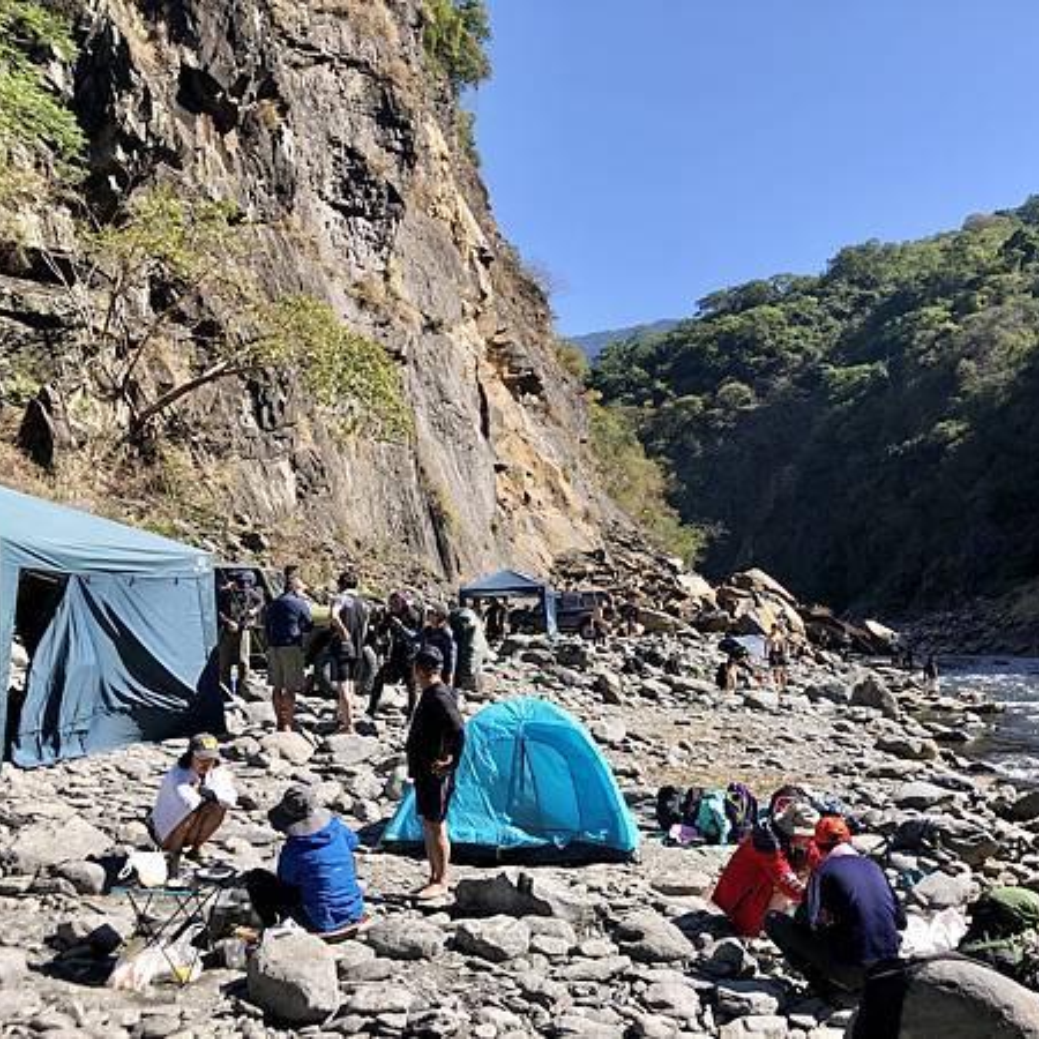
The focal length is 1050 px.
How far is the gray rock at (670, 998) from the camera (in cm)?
569.5
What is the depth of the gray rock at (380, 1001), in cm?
530.9
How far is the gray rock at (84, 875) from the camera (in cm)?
668.8
